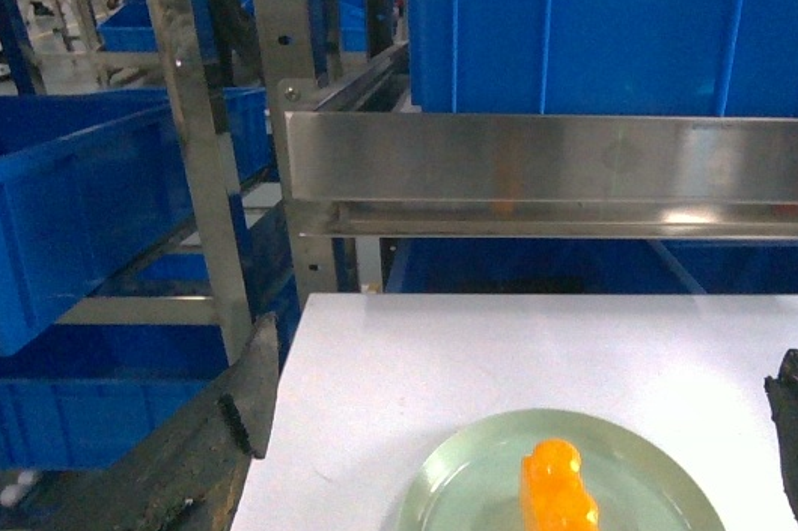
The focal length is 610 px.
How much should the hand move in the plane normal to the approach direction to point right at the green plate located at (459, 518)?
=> The alignment correction needed for the green plate located at (459, 518) in the tool frame is 0.009 m to the left and 0.248 m down.
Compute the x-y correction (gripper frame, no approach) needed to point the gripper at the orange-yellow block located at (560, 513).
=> The gripper should go 0.041 m to the right and 0.198 m down.
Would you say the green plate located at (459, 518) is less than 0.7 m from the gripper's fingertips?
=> Yes.
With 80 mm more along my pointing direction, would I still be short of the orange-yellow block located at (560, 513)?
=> Yes.
